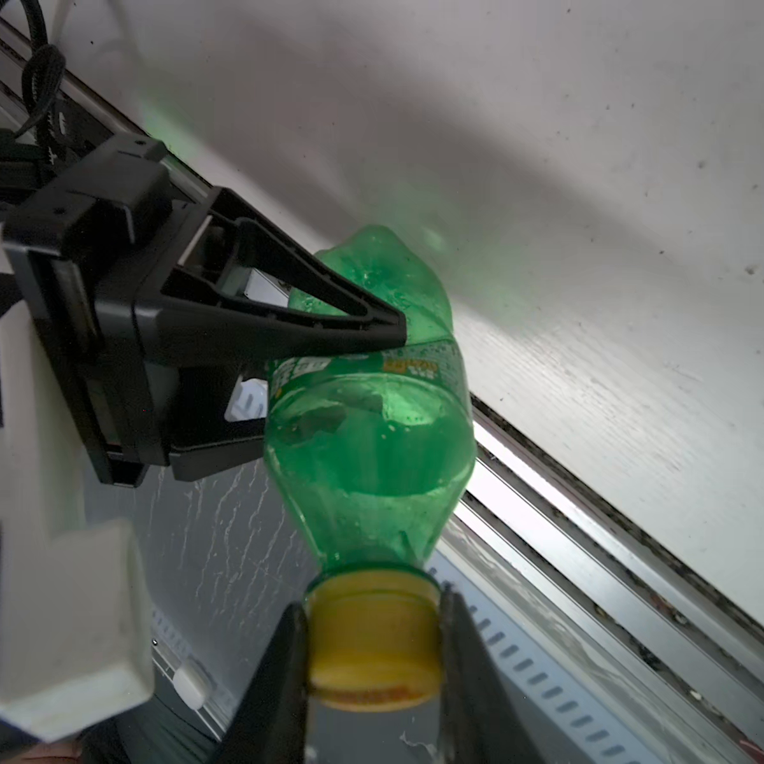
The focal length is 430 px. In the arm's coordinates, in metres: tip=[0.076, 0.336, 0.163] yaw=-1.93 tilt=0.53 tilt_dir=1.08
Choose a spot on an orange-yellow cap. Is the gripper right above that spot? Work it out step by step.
Orange-yellow cap: pixel (372, 655)
Where the gripper would land: (377, 621)
Error right in the picture ≈ 0.005 m
Error up in the picture ≈ 0.006 m, after correcting for the viewing angle (in raw pixels, the point is below the landing spot)
Picture right, in the arm's axes = (cos(yaw), sin(yaw)) = (cos(-1.93), sin(-1.93)) = (-0.352, -0.936)
Picture up, in the arm's axes = (-sin(yaw), cos(yaw)) = (0.936, -0.352)
Move = error right * picture right + error up * picture up = 0.005 * (-0.352, -0.936) + 0.006 * (0.936, -0.352) = (0.004, -0.007) m
New position = tip + move = (0.076, 0.336) + (0.004, -0.007) = (0.080, 0.329) m
Distance to move = sqrt(0.004^2 + (-0.007)^2) = 0.008 m
Lined up (within 0.02 m)? 0.008 < 0.02, so yes
